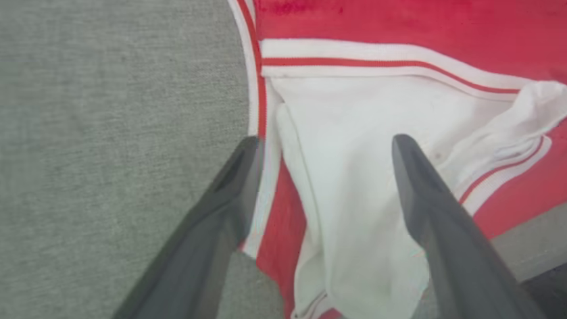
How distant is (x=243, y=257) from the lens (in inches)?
6.27

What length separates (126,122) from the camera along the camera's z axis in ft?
0.498

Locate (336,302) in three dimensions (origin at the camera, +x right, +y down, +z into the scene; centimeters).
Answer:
(2.5, 6.5, 15.7)

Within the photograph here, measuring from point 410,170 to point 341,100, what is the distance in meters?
0.084

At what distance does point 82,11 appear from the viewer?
154 millimetres

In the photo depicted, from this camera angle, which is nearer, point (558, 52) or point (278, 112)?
point (278, 112)

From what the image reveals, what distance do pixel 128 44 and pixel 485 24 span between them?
0.194 metres

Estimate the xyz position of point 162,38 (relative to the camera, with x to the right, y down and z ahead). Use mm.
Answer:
(-54, -55, 156)

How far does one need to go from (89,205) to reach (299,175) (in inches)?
3.38

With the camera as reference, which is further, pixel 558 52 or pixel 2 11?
pixel 558 52

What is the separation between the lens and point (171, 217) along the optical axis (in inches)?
6.04

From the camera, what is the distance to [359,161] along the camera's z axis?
0.522ft

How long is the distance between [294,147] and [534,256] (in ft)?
0.568

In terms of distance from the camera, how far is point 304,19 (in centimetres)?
15.9

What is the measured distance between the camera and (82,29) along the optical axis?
0.153 meters

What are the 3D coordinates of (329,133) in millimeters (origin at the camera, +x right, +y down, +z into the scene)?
(22, -13, 159)

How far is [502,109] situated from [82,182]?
212mm

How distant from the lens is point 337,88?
6.40 inches

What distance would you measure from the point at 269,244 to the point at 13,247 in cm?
9.8

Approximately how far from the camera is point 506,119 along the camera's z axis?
164 mm
